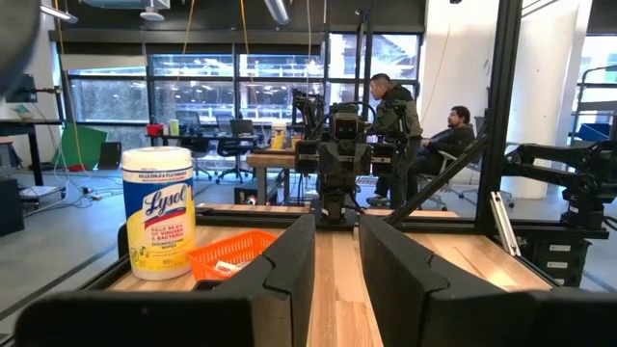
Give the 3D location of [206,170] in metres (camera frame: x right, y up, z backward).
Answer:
(-1.557, 0.096, -4.690)

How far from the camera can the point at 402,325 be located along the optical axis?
0.070 m

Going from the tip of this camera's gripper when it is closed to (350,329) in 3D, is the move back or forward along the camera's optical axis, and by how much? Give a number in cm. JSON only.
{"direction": "forward", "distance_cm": 30.5}

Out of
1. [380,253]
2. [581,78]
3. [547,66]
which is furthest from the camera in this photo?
[581,78]

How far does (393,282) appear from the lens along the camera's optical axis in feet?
0.244

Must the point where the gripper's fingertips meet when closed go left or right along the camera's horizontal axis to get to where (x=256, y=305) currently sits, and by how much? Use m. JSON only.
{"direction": "left", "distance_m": 0.016}

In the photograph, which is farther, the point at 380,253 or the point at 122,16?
the point at 122,16

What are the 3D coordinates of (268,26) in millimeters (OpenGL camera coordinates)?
(-603, 2158, -4472)

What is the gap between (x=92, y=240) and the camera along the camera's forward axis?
111.55 inches

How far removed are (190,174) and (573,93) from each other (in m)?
4.853

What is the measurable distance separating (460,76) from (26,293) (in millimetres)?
4890

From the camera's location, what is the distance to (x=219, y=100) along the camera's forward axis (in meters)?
4.723

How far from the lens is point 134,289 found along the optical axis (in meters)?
0.495

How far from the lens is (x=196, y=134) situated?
458.2 centimetres

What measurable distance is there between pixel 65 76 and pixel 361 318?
19.615 ft

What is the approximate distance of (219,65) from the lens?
463.6 cm

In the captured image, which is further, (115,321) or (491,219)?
(491,219)

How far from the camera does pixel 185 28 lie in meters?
4.551

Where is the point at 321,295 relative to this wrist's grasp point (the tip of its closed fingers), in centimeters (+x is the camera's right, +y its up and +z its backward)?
(0.7, -16.8, -38.2)

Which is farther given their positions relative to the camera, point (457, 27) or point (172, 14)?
point (172, 14)

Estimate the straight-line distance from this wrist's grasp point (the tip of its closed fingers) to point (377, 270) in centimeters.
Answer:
2.6

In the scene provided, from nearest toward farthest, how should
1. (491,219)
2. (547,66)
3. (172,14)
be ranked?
(491,219)
(547,66)
(172,14)

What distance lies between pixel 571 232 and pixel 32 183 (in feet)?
17.806

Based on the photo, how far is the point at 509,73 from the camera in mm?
683

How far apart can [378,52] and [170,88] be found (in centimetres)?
314.9

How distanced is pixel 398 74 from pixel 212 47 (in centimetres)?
275.0

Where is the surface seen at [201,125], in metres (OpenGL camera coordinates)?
(-1.640, 0.767, -4.715)
